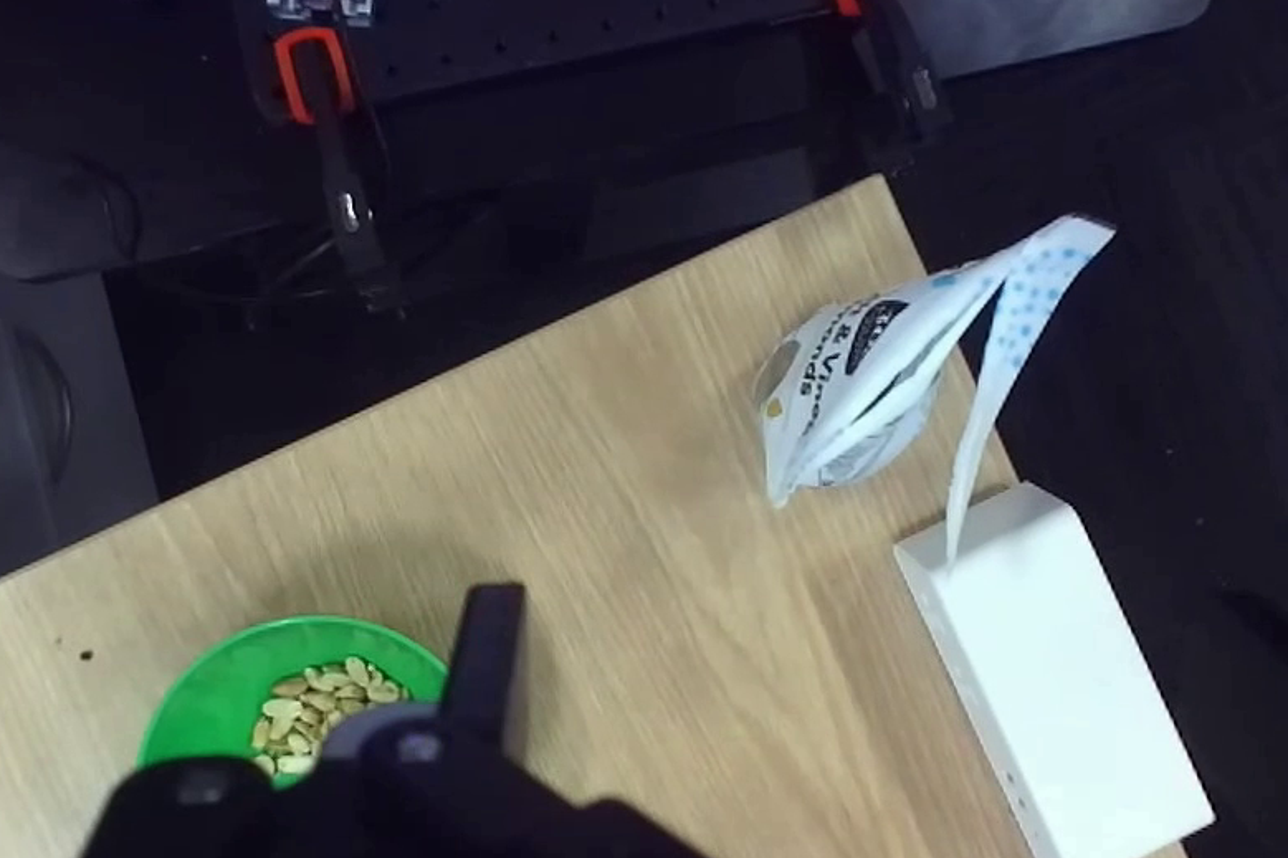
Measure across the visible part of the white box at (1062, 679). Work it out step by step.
Physical size ≈ 8.6 cm
Edges: (970, 722), (1136, 646)
Size in pixels = √((1136 - 970)² + (722 - 646)²) = 183 px
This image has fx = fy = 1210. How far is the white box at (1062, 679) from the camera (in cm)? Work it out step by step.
Depth = focal length · physical size / size in pixels = 1210 · 8.6 / 183 = 56.9 cm
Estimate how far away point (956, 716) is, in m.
0.63
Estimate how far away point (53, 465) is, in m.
1.04
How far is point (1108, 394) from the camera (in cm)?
140.6
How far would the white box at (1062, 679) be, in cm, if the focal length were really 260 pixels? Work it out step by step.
Depth = focal length · physical size / size in pixels = 260 · 8.6 / 183 = 12.2 cm
